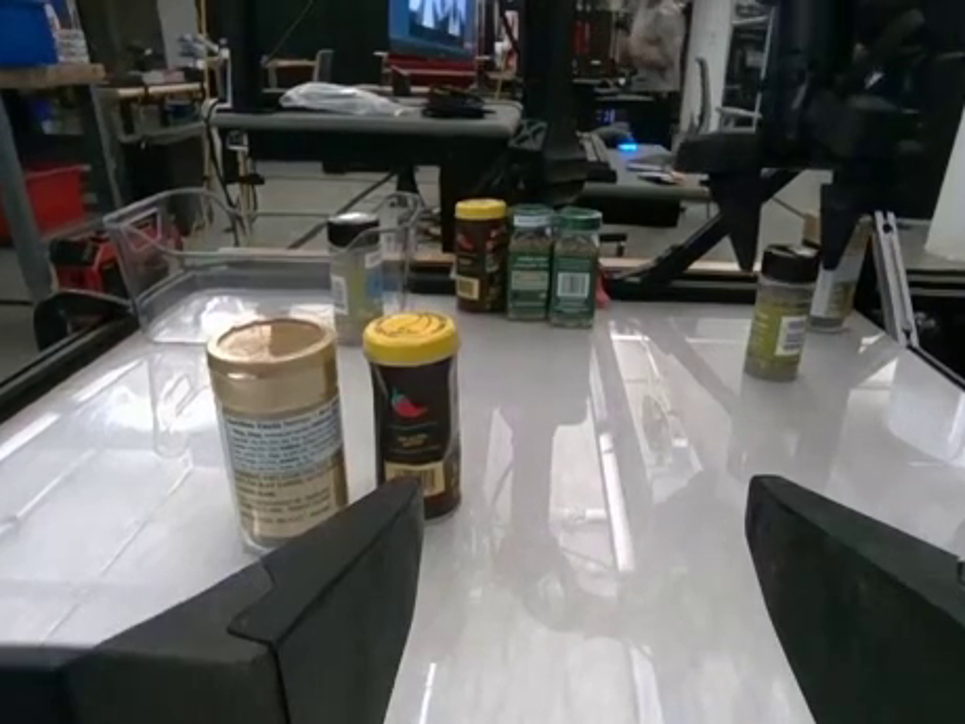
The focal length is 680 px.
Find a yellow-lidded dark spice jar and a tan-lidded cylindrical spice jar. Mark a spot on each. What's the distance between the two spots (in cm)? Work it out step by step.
Yellow-lidded dark spice jar: at (410, 414), depth ~ 34.9 cm
Tan-lidded cylindrical spice jar: at (277, 429), depth ~ 31.3 cm
Gap in the image plane ~ 5.6 cm
Depth gap = 34.9 - 31.3 = 3.6 cm
Distance = sqrt(gap in the image plane**2 + depth gap**2) = sqrt(5.6**2 + 3.6**2) = 6.7 cm
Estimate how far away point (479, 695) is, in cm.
28.0
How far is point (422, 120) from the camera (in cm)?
105.6
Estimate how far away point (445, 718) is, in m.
0.269
